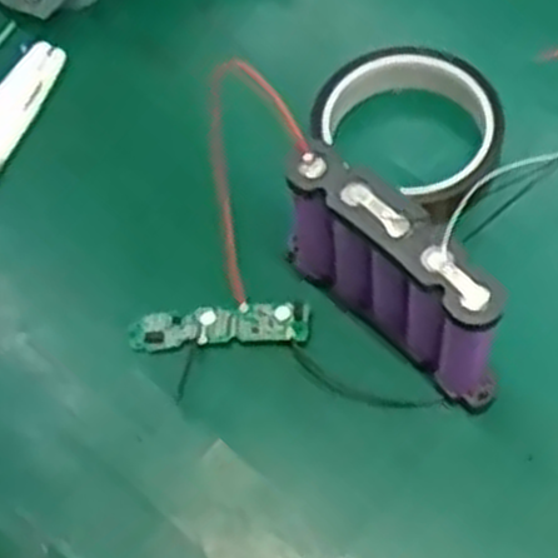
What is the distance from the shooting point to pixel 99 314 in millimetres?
481

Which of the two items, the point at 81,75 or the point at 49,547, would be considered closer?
the point at 49,547

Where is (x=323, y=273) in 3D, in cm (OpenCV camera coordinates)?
(2.1, -0.2, 47.1)

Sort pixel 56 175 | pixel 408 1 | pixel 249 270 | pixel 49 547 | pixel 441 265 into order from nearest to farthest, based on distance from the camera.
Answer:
pixel 441 265 → pixel 49 547 → pixel 249 270 → pixel 56 175 → pixel 408 1

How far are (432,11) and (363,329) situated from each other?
0.211 meters

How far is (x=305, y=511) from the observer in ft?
1.381

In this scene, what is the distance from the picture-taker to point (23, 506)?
43.9 centimetres

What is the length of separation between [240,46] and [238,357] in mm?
192

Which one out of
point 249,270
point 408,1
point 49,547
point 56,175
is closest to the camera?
point 49,547

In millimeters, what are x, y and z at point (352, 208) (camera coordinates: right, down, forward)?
(30, -28, 407)

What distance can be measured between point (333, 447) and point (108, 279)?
0.137m

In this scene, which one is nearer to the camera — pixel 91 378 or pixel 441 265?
pixel 441 265

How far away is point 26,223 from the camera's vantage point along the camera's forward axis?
0.511m

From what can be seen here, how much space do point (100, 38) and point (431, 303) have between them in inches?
10.54

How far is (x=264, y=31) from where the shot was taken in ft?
1.909

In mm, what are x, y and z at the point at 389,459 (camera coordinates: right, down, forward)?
(48, 79, 432)

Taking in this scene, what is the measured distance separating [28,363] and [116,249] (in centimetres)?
6.9

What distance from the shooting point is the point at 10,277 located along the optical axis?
496 millimetres

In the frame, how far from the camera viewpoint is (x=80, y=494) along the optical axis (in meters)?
0.439

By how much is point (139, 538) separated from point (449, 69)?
263 millimetres

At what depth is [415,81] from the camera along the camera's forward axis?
0.497 meters

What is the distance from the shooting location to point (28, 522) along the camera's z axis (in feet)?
1.430

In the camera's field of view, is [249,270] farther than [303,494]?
Yes
